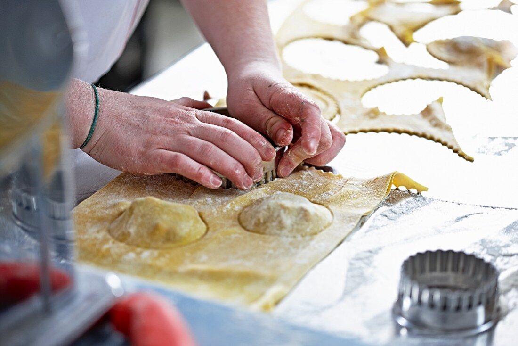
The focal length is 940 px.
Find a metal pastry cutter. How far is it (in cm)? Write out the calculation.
Location: (265, 165)
Opposite edges: (174, 174), (276, 167)
Apparent size = √((276 - 174)² + (174 - 167)²) = 102 px
Real size ≈ 9.7 cm
Distance = focal length · real size / apparent size = 940 · 9.7 / 102 = 89.4 cm
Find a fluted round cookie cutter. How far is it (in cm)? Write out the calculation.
Location: (446, 294)
Opposite edges: (398, 294), (497, 293)
Apparent size = √((497 - 398)² + (294 - 293)²) = 99 px
Real size ≈ 7.4 cm
Distance = focal length · real size / apparent size = 940 · 7.4 / 99 = 70.3 cm
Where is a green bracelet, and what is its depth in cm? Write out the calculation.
Location: (94, 118)
Opposite edges: (82, 148), (96, 87)
Apparent size = √((96 - 82)² + (148 - 87)²) = 63 px
Real size ≈ 5.8 cm
Distance = focal length · real size / apparent size = 940 · 5.8 / 63 = 86.5 cm
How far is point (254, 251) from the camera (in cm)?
76.9
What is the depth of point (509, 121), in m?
1.035
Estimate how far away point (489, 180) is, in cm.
91.1
